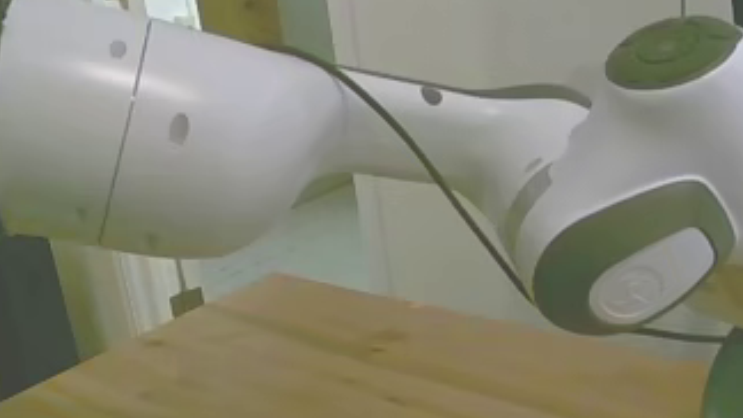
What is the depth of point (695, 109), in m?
0.440
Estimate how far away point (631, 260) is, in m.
0.455
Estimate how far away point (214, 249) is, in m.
0.411
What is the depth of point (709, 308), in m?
0.632
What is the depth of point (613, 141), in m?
0.458
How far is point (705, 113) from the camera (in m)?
0.442
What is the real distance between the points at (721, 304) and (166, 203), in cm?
40.0
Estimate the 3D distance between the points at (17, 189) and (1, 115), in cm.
3.2
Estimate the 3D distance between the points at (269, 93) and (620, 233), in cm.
18.7
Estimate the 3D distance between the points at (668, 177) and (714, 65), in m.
0.060
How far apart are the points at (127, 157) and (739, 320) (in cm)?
43.3
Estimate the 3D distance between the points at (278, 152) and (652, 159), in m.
0.187
